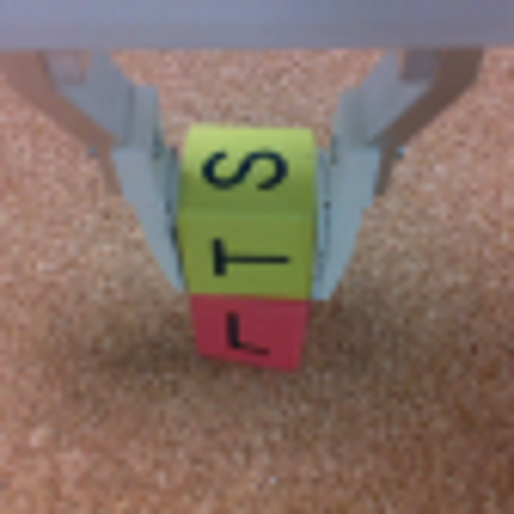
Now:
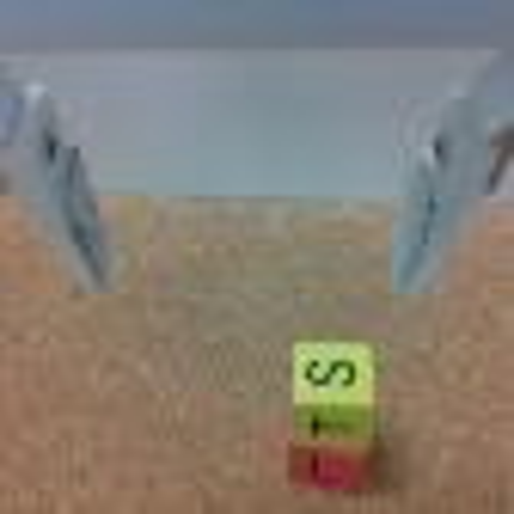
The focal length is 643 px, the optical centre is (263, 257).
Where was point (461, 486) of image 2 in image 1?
[456, 351]
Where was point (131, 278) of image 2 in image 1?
out of view
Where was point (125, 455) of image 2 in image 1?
out of view
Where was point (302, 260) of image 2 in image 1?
[234, 71]
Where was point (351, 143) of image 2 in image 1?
out of view
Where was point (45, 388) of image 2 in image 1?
out of view
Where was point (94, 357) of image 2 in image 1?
out of view
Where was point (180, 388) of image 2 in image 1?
[46, 238]
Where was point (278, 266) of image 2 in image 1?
[199, 80]
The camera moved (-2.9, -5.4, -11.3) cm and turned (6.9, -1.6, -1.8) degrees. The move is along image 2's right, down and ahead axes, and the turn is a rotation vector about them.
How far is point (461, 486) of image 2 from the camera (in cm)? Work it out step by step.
Same point in image 1: (456, 351)
Lens distortion: small
Corrected for the turn = (456, 351) rotated by (-6.9, 1.6, 1.8) degrees = (477, 440)
Disparity in y = 440 - 486 = -46 px
Pixels from centre = 440 - 257 = 183 px
Depth = (focal length · move down - pixels from centre · move ahead) / disparity = (643 · (-5.4) - 183 · (-11.3)) / (-46) = (-3472.2 - (-2067.9)) / (-46) = -1404.3 / (-46) = 30.5 cm
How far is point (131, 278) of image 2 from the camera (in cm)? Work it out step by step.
Same point in image 1: out of view, so can't triangulate
Estimated depth ≈ 42.4 cm
